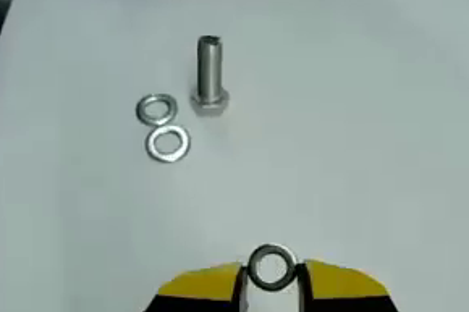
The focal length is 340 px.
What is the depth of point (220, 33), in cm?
37.8
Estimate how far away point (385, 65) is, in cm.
37.5
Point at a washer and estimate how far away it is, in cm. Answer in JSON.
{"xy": [177, 130], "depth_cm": 27.3}
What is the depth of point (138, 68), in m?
0.322
